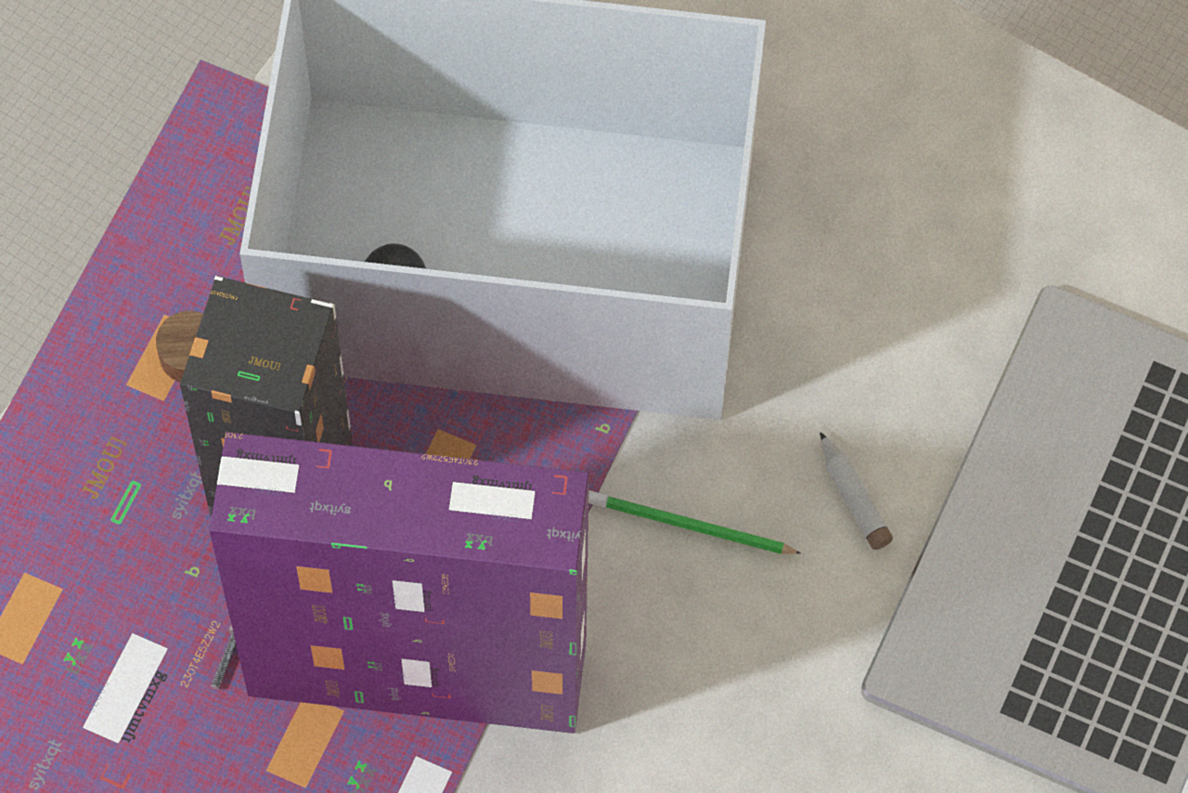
> Tell me the distance from the camera to point 19,493.
A. 8 feet
B. 4 feet
A
> Distance of the pencil at pixel 690,524 from the lens?
A. 8 feet
B. 12 feet
A
> What's the range from the camera to the marker at pixel 856,495?
A. 4 feet
B. 8 feet
B
> Give me the depth of the box at pixel 263,372.
A. 7 feet
B. 2 feet
C. 4 feet
D. 1 foot
A
